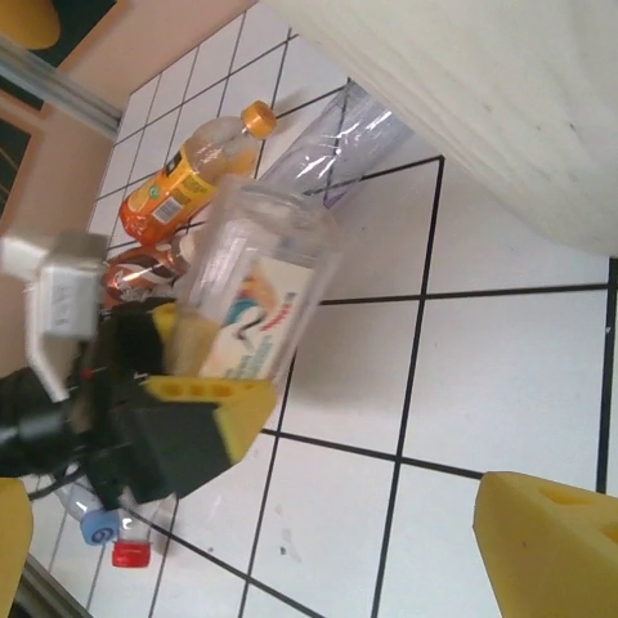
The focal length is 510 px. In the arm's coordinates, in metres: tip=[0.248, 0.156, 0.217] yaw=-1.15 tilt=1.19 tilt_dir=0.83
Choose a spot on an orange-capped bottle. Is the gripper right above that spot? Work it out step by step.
Orange-capped bottle: pixel (222, 148)
Going straight down, the gripper lands at: (592, 568)
Error right in the image ~ -0.178 m
Error up in the image ~ 0.371 m
Image right, in the arm's axes = (cos(yaw), sin(yaw)) = (cos(-1.15), sin(-1.15)) = (0.408, -0.913)
Image up, in the arm's axes = (-sin(yaw), cos(yaw)) = (0.913, 0.408)
Move = error right * image right + error up * image up = -0.178 * (0.408, -0.913) + 0.371 * (0.913, 0.408) = (0.266, 0.314) m
Target = tip + move = (0.248, 0.156) + (0.266, 0.314) = (0.514, 0.470) m
Distance to move = sqrt(0.266**2 + 0.314**2) = 0.412 m
Lined up (within 0.02 m)? 0.412 >= 0.02, so no
